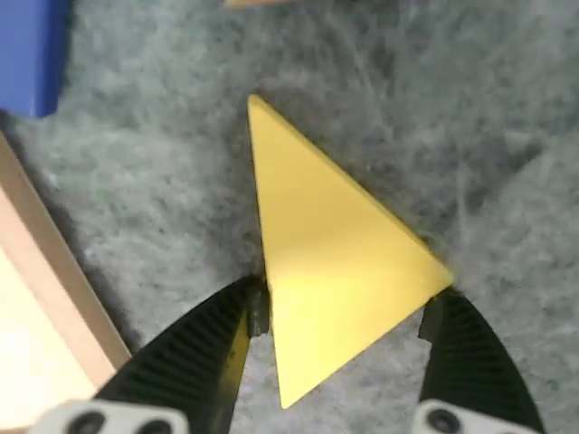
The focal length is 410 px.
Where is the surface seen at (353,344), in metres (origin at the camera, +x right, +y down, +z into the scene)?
(0.016, 0.037, 0.118)

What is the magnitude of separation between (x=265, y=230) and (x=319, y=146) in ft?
0.081

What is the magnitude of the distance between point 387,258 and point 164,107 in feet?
0.217

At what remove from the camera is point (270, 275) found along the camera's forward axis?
108 mm

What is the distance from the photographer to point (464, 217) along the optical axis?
10.6 centimetres

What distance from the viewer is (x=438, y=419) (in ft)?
0.236

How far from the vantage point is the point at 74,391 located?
0.448ft

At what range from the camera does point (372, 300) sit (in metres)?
0.112

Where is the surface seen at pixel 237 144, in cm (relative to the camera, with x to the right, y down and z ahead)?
(-1.5, -1.8, 9.7)

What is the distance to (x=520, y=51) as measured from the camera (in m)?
0.087

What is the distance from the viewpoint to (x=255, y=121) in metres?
0.090

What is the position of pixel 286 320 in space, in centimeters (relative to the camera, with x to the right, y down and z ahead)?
(-0.3, 2.9, 11.5)

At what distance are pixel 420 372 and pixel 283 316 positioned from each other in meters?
0.053

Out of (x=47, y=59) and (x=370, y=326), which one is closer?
(x=47, y=59)

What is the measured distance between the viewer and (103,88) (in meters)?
0.091

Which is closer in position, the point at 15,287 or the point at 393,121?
the point at 393,121

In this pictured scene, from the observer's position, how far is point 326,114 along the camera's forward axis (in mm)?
94

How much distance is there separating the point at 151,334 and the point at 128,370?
46 millimetres

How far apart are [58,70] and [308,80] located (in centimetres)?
5.3

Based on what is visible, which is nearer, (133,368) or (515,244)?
(133,368)
